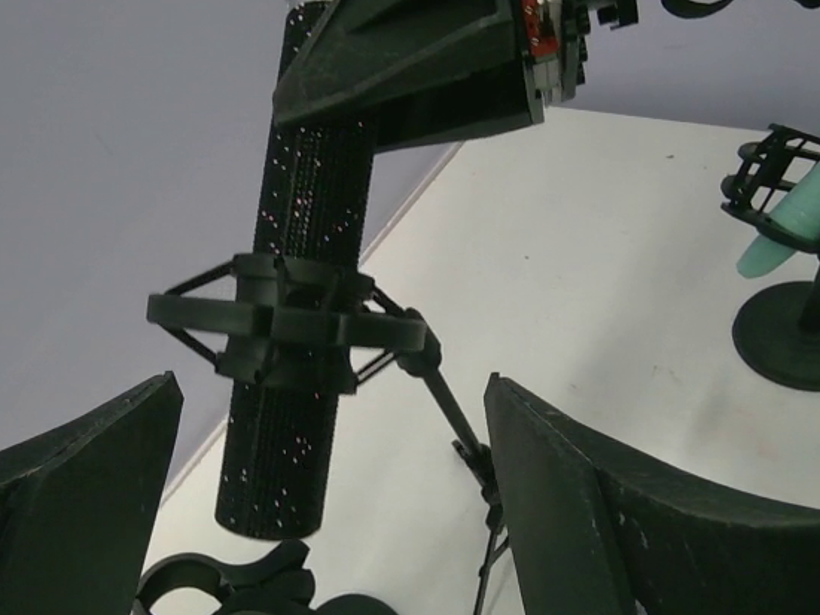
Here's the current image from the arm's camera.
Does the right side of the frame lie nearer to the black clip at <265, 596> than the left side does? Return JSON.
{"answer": "no"}

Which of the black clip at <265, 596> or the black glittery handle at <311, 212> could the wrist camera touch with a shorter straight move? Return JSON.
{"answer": "the black glittery handle"}

